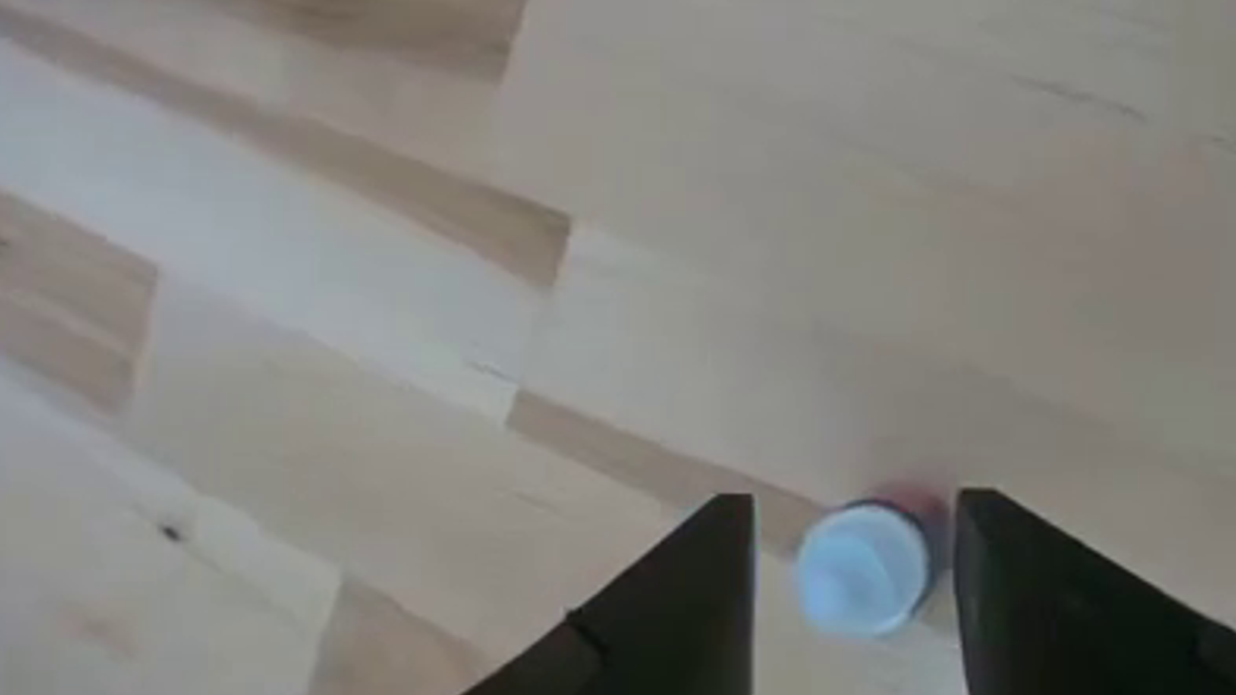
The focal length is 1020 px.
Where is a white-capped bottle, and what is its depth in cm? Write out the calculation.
Pixel: (853, 570)
Opposite edges: (872, 495), (872, 636)
Apparent size = 636 - 495 = 141 px
Real size ≈ 2.0 cm
Depth = focal length × real size / apparent size = 1020 × 2.0 / 141 = 14.5 cm
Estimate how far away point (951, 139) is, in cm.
17.8
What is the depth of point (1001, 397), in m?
0.17
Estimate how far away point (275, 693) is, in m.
0.22
